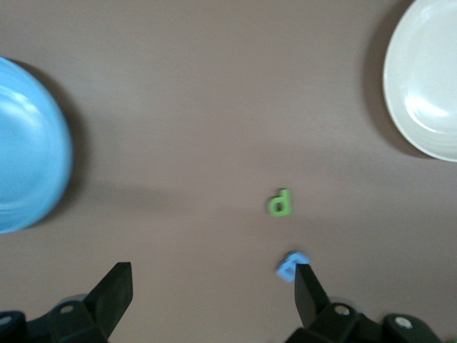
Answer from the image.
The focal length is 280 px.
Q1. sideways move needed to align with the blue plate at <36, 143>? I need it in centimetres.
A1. left by 20.5

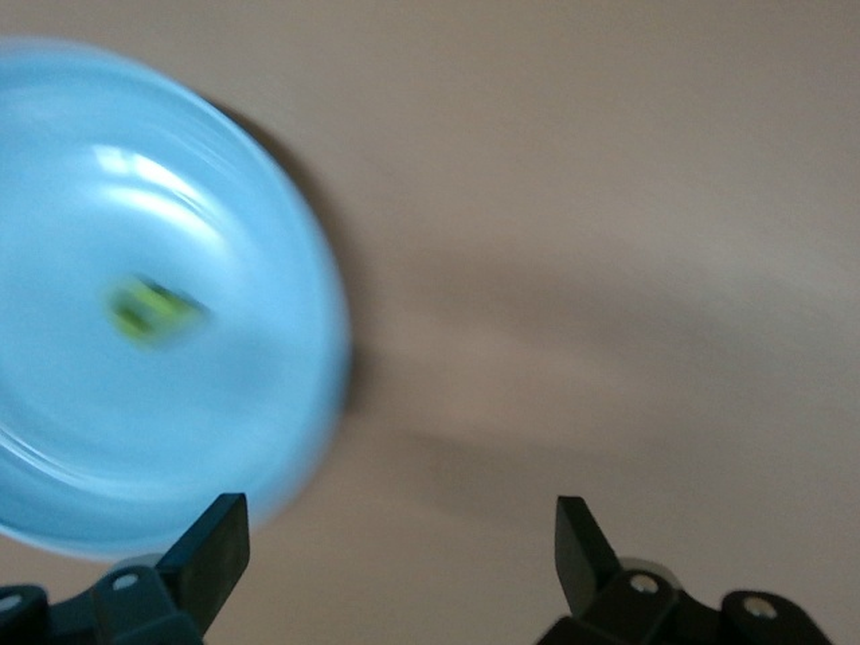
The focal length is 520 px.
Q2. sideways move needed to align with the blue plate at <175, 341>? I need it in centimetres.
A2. left by 9.6

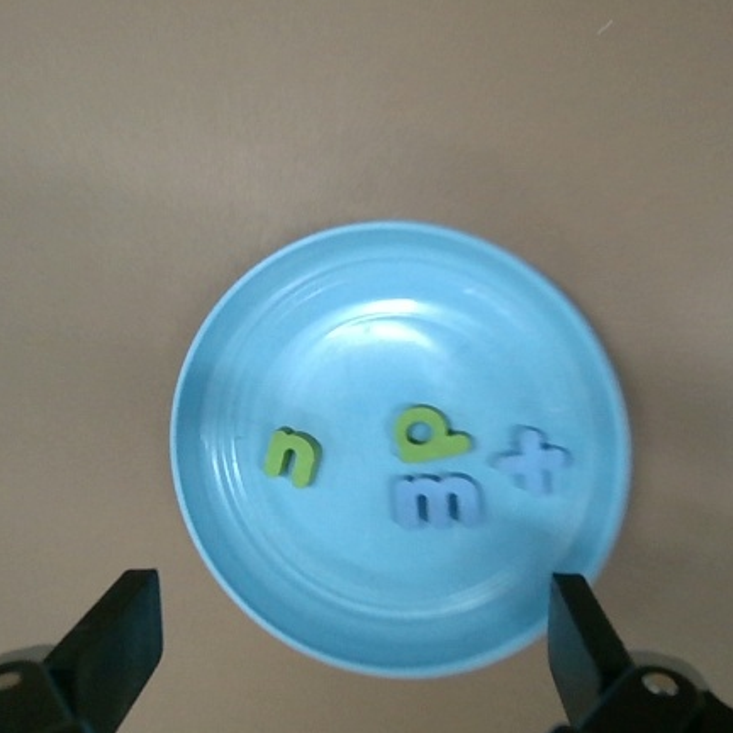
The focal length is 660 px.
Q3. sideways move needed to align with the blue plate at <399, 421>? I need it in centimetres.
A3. right by 1.2

